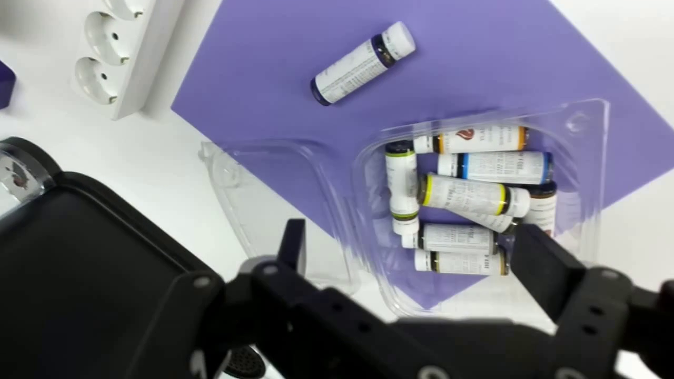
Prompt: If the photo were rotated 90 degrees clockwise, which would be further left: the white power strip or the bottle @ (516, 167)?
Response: the bottle

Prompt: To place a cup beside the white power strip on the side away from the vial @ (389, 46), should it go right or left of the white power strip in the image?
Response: left

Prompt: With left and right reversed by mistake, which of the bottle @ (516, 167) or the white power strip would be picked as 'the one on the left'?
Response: the bottle

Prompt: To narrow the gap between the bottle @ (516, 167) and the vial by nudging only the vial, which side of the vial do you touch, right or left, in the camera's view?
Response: left

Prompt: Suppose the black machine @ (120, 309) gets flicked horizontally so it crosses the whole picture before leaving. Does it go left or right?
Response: right

